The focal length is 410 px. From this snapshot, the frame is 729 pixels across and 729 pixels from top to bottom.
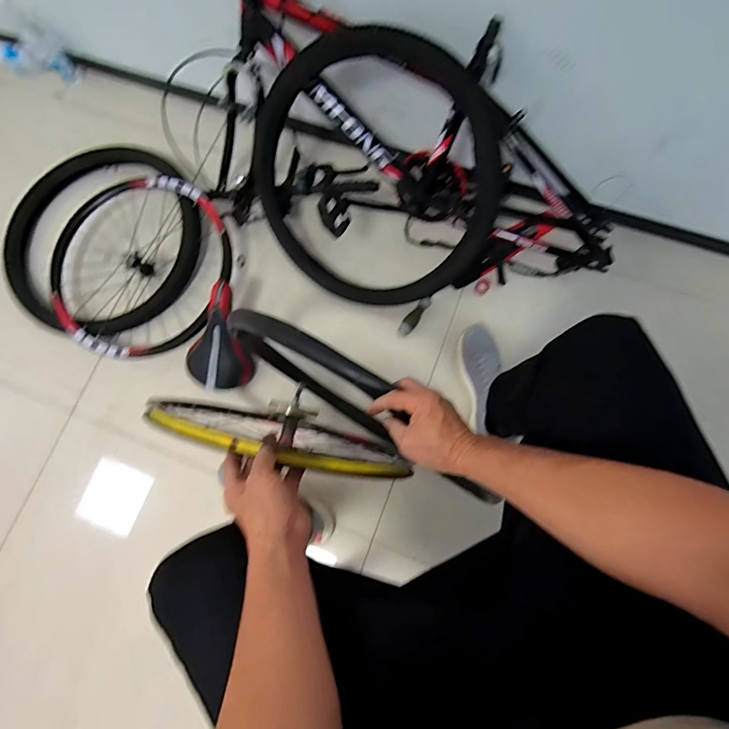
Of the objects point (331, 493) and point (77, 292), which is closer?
point (331, 493)

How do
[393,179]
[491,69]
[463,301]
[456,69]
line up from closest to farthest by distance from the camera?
[456,69]
[491,69]
[393,179]
[463,301]

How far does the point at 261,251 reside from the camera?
3.437ft

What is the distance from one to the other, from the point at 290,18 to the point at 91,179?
0.691 metres

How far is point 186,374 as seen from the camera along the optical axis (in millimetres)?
966

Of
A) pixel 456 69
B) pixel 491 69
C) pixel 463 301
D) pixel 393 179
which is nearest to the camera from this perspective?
pixel 456 69

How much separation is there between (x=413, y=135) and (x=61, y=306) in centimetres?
93.8

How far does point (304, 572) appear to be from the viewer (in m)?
0.402

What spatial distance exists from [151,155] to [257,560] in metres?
1.157

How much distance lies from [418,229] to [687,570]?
89.1 centimetres

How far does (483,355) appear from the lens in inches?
35.20

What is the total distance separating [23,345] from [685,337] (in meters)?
1.911

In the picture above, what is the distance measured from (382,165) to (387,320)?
0.351 metres

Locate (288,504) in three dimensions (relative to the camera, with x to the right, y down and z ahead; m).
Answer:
(-0.082, 0.151, 0.436)

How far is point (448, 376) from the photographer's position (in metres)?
0.964

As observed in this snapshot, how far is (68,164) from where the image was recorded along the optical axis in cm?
104.3

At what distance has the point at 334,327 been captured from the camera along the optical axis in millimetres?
1062

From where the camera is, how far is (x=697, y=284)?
976 millimetres

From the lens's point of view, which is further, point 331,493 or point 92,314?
point 92,314

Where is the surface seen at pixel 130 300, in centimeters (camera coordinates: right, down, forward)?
(-56.2, -15.2, 97.3)

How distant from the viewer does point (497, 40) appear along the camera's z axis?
0.674 meters

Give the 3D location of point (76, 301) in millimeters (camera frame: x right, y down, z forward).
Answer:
(-733, -159, 1031)

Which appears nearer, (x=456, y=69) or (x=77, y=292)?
(x=456, y=69)
